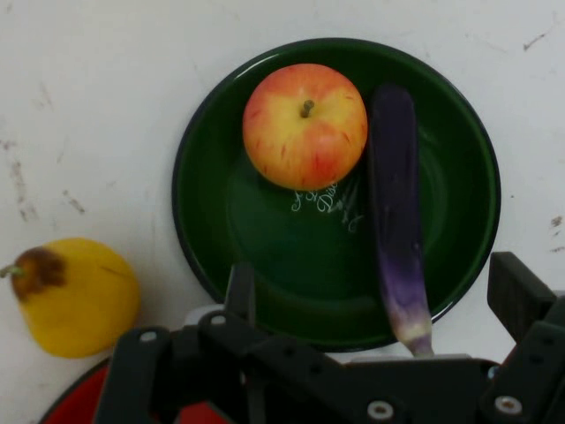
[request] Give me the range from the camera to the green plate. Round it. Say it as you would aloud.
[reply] Thirty-eight centimetres
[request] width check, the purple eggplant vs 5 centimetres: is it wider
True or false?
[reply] False
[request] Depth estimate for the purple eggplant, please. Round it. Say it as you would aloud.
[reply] Thirty-four centimetres
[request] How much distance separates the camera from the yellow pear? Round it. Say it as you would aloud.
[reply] Thirty-one centimetres
